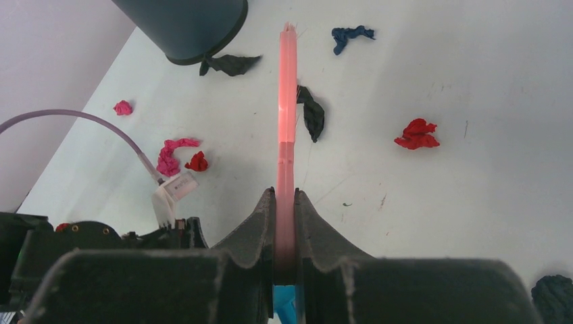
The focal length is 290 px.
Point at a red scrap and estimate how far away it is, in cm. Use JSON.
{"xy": [416, 138], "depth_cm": 37.5}
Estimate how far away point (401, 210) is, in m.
0.359
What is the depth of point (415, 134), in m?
0.377
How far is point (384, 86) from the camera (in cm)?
43.8
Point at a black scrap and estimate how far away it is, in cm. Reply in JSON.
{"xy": [233, 64], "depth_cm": 56.8}
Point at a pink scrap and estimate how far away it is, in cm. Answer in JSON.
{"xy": [167, 163], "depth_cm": 53.7}
